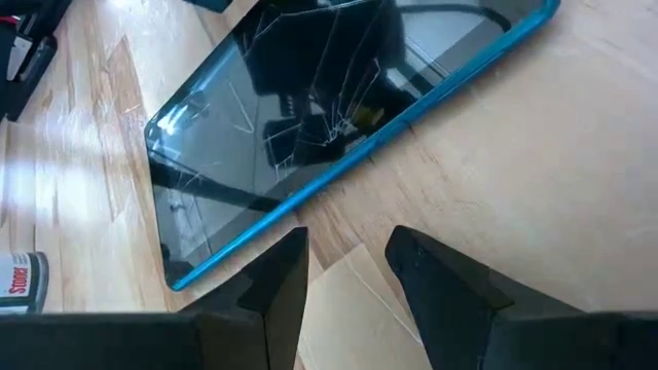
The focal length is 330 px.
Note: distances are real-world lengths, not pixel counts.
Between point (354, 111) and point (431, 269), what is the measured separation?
2.56 inches

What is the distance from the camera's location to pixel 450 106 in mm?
109

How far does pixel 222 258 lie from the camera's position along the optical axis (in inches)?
5.79

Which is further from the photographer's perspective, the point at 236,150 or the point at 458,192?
the point at 236,150

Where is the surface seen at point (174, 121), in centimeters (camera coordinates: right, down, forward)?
(-8.5, -3.4, 18.2)

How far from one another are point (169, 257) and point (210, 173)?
0.050 m

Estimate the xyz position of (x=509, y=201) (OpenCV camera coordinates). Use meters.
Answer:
(0.052, 0.005, 0.096)

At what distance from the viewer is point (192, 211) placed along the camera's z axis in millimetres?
165

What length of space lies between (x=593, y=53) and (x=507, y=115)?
0.026 metres

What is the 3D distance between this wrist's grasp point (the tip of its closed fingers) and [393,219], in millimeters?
14

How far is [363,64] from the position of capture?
12.5cm

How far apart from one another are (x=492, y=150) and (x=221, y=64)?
133mm

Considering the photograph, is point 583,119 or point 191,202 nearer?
point 583,119

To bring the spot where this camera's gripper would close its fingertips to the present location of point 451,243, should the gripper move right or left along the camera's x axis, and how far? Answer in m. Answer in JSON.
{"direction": "right", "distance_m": 0.027}

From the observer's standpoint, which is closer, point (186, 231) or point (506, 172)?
point (506, 172)

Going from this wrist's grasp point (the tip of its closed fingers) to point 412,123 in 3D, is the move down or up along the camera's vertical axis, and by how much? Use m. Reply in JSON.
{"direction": "up", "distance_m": 0.039}

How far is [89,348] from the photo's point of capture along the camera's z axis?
0.034m

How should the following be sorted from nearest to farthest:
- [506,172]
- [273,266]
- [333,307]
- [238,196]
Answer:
1. [273,266]
2. [506,172]
3. [333,307]
4. [238,196]

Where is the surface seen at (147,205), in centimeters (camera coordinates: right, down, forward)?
(-10.9, 1.2, 19.9)

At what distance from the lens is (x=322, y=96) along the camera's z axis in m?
0.132

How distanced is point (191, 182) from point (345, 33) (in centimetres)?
10.3

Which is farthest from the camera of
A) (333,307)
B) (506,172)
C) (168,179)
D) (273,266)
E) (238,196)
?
(168,179)

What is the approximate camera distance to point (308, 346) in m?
0.123

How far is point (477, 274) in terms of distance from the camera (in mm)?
72

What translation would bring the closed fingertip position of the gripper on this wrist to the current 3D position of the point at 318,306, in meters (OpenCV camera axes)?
(-0.015, 0.027, 0.014)

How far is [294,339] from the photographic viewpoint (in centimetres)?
8.1
